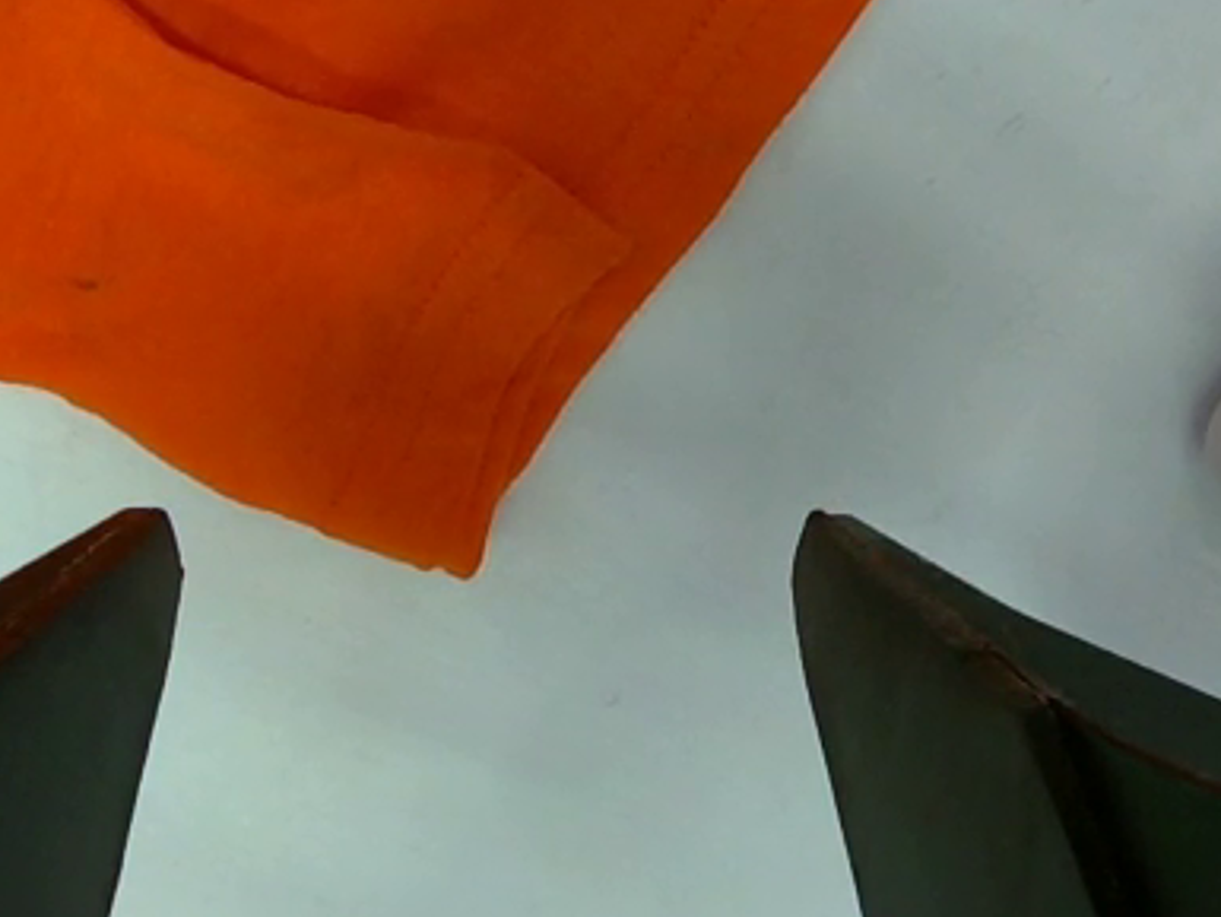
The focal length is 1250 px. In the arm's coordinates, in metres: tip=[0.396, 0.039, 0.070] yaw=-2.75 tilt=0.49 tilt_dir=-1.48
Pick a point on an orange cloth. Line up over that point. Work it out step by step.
Orange cloth: at (242, 20)
Where the gripper would land: (426, 346)
Offset right in the image ≈ -0.026 m
Offset up in the image ≈ 0.053 m
Image right, in the arm's axes = (cos(yaw), sin(yaw)) = (cos(-2.75), sin(-2.75)) = (-0.924, -0.382)
Image up, in the arm's axes = (-sin(yaw), cos(yaw)) = (0.382, -0.924)
Move = offset right × image right + offset up × image up = -0.026 × (-0.924, -0.382) + 0.053 × (0.382, -0.924) = (0.044, -0.039) m
Target = tip + move = (0.396, 0.039) + (0.044, -0.039) = (0.440, 0.000) m
Length of the move = √(0.044² + (-0.039)²) = 0.059 m
Already lined up (within 0.02 m)? 0.059 ≥ 0.02, so no
